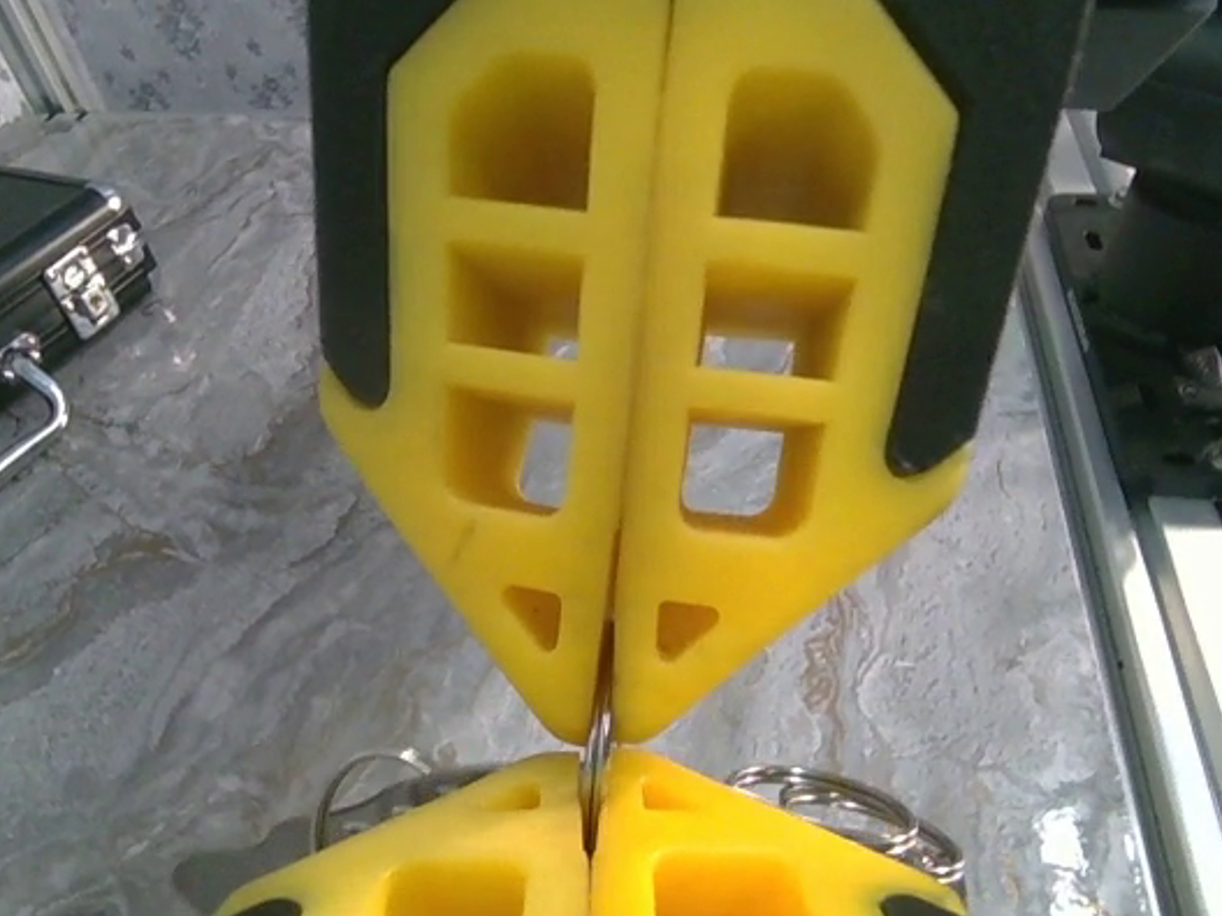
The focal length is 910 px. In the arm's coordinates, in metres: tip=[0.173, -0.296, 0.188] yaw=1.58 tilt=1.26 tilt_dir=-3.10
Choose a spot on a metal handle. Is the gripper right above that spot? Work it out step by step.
Metal handle: at (17, 365)
Spot straight below the gripper: (585, 807)
Offset right in the picture: about -0.275 m
Offset up in the picture: about 0.288 m
Picture right, in the arm's axes = (cos(yaw), sin(yaw)) = (cos(1.58), sin(1.58)) = (-0.009, 1.000)
Picture up, in the arm's axes = (-sin(yaw), cos(yaw)) = (-1.000, -0.009)
Move = offset right * picture right + offset up * picture up = -0.275 * (-0.009, 1.000) + 0.288 * (-1.000, -0.009) = (-0.286, -0.278) m
New position = tip + move = (0.173, -0.296) + (-0.286, -0.278) = (-0.113, -0.574) m
Distance to move = sqrt((-0.286)^2 + (-0.278)^2) = 0.399 m
Lined up (within 0.02 m)? 0.399 >= 0.02, so no
